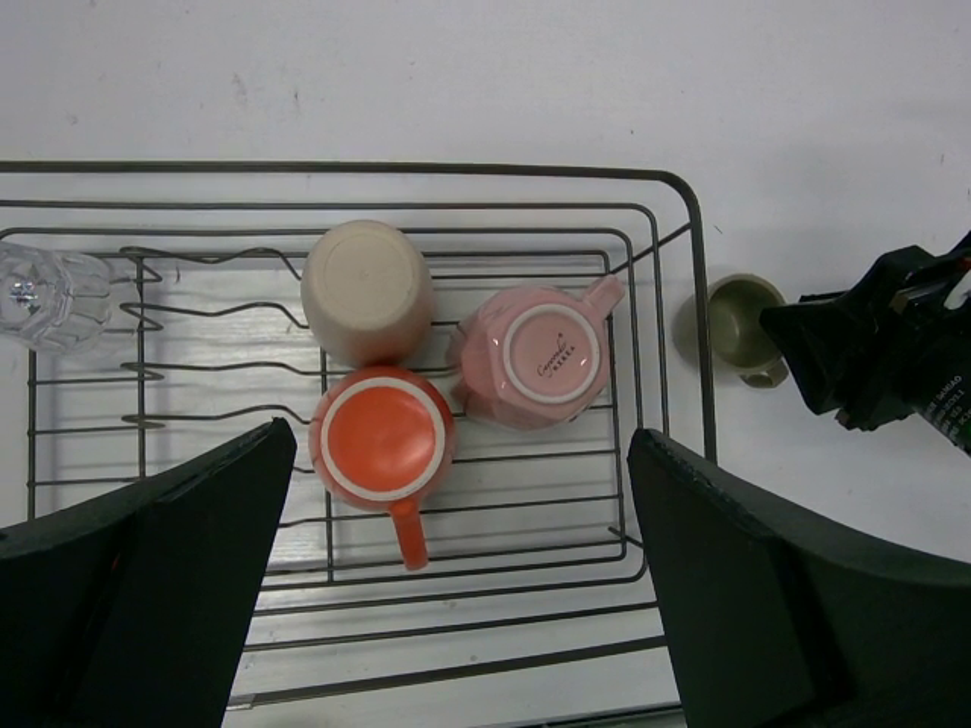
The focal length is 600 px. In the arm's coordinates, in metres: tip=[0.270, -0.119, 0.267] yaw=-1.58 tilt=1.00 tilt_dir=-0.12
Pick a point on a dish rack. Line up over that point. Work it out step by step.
Dish rack: pixel (531, 530)
Spot straight below the gripper: (422, 434)
Offset right in the picture ≈ 0.086 m
Offset up in the picture ≈ -0.065 m
Picture right, in the arm's axes = (cos(yaw), sin(yaw)) = (cos(-1.58), sin(-1.58)) = (-0.009, -1.000)
Picture up, in the arm's axes = (-sin(yaw), cos(yaw)) = (1.000, -0.009)
Move = offset right * picture right + offset up * picture up = 0.086 * (-0.009, -1.000) + (-0.065) * (1.000, -0.009) = (-0.066, -0.085) m
Target = tip + move = (0.270, -0.119) + (-0.066, -0.085) = (0.204, -0.204) m
Length of the move = sqrt((-0.066)^2 + (-0.085)^2) = 0.108 m
Lined up to begin with (within 0.02 m)? 0.108 >= 0.02, so no
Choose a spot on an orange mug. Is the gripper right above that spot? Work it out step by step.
Orange mug: pixel (383, 428)
Spot straight below the gripper: (422, 434)
Offset right in the picture ≈ -0.018 m
Offset up in the picture ≈ 0.003 m
Picture right, in the arm's axes = (cos(yaw), sin(yaw)) = (cos(-1.58), sin(-1.58)) = (-0.009, -1.000)
Picture up, in the arm's axes = (-sin(yaw), cos(yaw)) = (1.000, -0.009)
Move = offset right * picture right + offset up * picture up = -0.018 * (-0.009, -1.000) + 0.003 * (1.000, -0.009) = (0.003, 0.018) m
Target = tip + move = (0.270, -0.119) + (0.003, 0.018) = (0.273, -0.101) m
Length of the move = sqrt(0.003^2 + 0.018^2) = 0.018 m
Lined up (within 0.02 m)? 0.018 < 0.02, so yes
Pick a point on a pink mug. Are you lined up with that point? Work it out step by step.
Pink mug: pixel (531, 352)
Spot straight below the gripper: (422, 434)
Offset right in the picture ≈ 0.050 m
Offset up in the picture ≈ 0.039 m
Picture right, in the arm's axes = (cos(yaw), sin(yaw)) = (cos(-1.58), sin(-1.58)) = (-0.009, -1.000)
Picture up, in the arm's axes = (-sin(yaw), cos(yaw)) = (1.000, -0.009)
Move = offset right * picture right + offset up * picture up = 0.050 * (-0.009, -1.000) + 0.039 * (1.000, -0.009) = (0.039, -0.050) m
Target = tip + move = (0.270, -0.119) + (0.039, -0.050) = (0.309, -0.169) m
Length of the move = sqrt(0.039^2 + (-0.050)^2) = 0.063 m
Lined up (within 0.02 m)? 0.063 >= 0.02, so no
